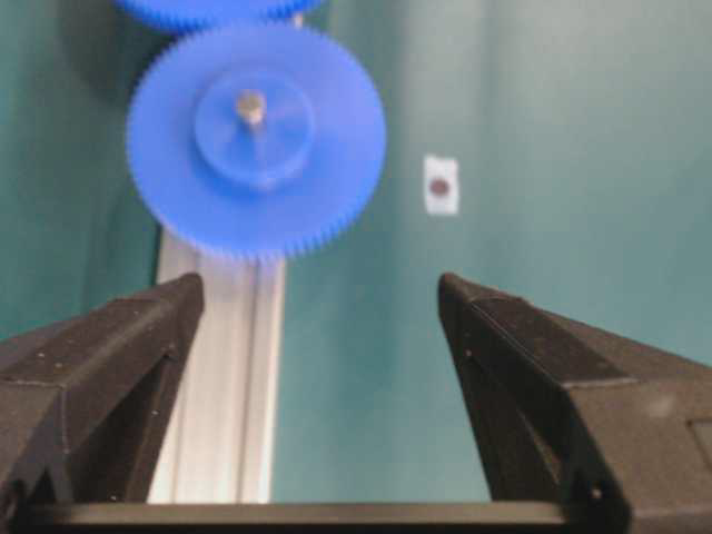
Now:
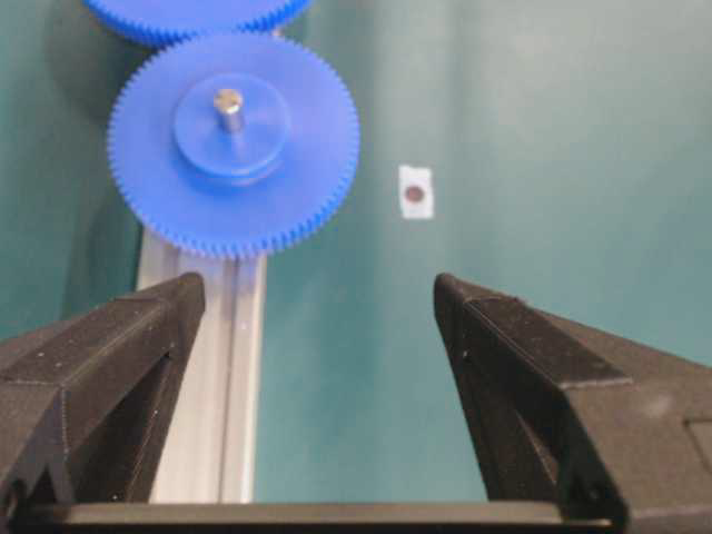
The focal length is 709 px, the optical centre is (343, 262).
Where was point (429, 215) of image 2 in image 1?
[454, 210]
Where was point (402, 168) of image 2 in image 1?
[427, 159]
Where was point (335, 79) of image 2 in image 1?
[360, 75]
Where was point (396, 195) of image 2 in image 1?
[421, 188]
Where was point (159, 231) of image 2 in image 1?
[177, 233]
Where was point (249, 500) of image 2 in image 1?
[268, 497]
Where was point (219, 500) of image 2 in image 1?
[239, 497]
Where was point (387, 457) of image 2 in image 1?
[404, 459]
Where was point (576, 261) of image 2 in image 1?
[602, 263]
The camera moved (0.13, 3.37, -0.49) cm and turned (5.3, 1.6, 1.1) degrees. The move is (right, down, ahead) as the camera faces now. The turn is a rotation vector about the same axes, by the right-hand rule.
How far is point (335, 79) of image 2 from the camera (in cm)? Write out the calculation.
In image 1: (360, 75)
Lens distortion: small
Corrected for the turn = (360, 75) rotated by (-5.3, -1.6, -1.1) degrees = (337, 144)
Shift in y = 144 - 79 = 65 px
Pixels from centre = 144 - 262 = -118 px
Depth = (focal length * move down - pixels from centre * move ahead) / shift = (709 * 3.37 - (-118) * (-0.49)) / 65 = (2389.33 - 57.82) / 65 = 2331.51 / 65 = 35.9 cm
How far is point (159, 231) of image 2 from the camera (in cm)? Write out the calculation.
In image 1: (177, 233)
Lens distortion: small
Corrected for the turn = (177, 233) rotated by (-5.3, -1.6, -1.1) degrees = (156, 302)
Shift in y = 302 - 231 = 71 px
Pixels from centre = 302 - 262 = 40 px
Depth = (focal length * move down - pixels from centre * move ahead) / shift = (709 * 3.37 - 40 * (-0.49)) / 71 = (2389.33 - (-19.6)) / 71 = 2408.93 / 71 = 33.9 cm
